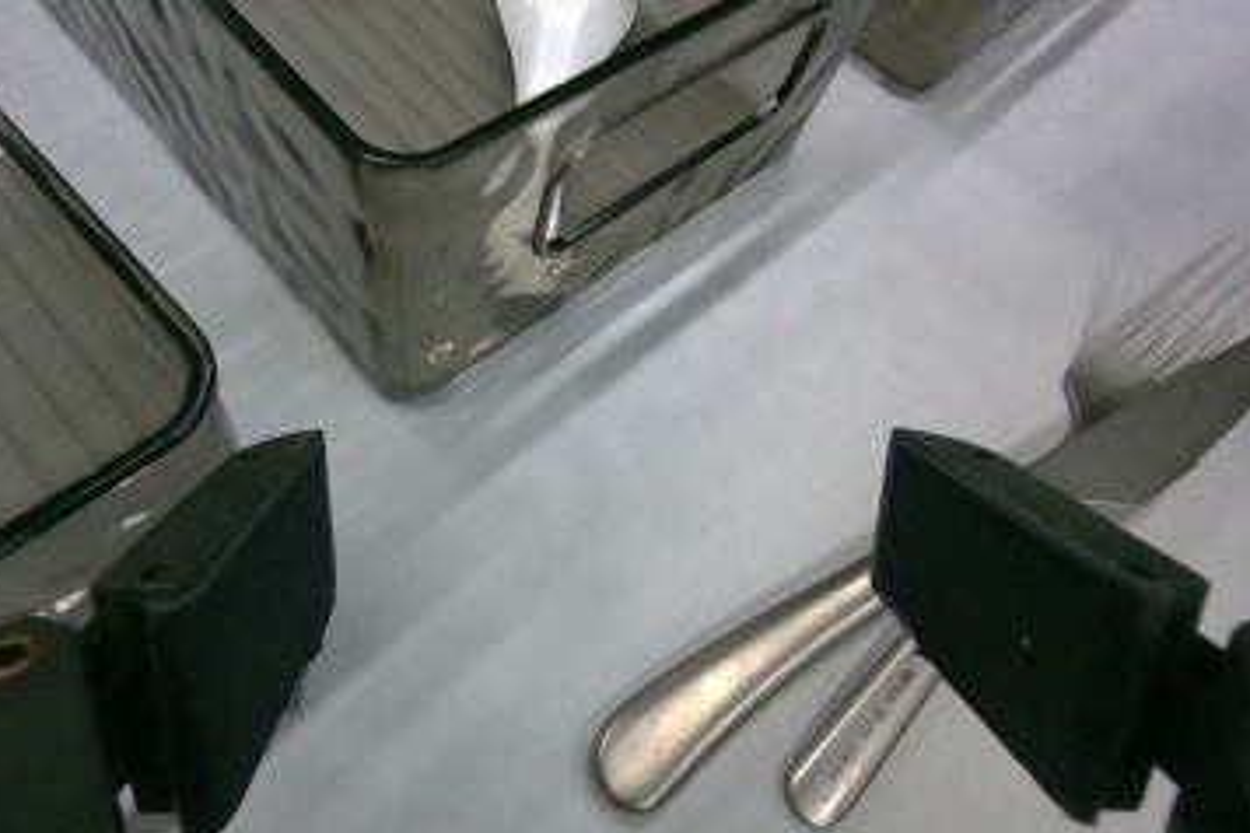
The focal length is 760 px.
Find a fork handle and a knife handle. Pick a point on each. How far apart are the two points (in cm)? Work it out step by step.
Fork handle: pixel (677, 719), depth ≈ 15.3 cm
Knife handle: pixel (842, 757), depth ≈ 15.5 cm
Difference across the image ≈ 3.5 cm
Depth difference = 15.5 - 15.3 = 0.2 cm
Total distance = √(difference across the image² + depth difference²) = √(3.5² + 0.2²) = 3.5 cm
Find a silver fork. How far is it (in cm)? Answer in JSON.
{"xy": [1181, 323], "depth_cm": 22.2}
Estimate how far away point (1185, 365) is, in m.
0.21
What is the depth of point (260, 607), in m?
0.08
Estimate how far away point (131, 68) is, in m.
0.18
